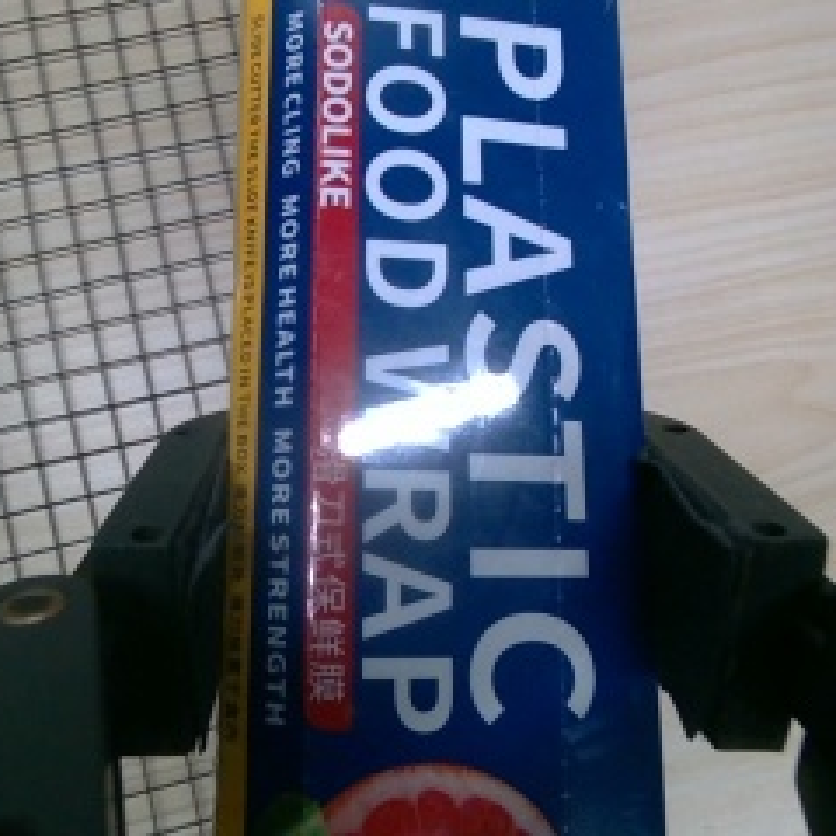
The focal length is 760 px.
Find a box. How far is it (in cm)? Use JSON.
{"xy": [437, 708], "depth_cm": 6.9}
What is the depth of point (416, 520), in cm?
7.2
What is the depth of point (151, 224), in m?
0.240
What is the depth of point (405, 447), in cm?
7.4
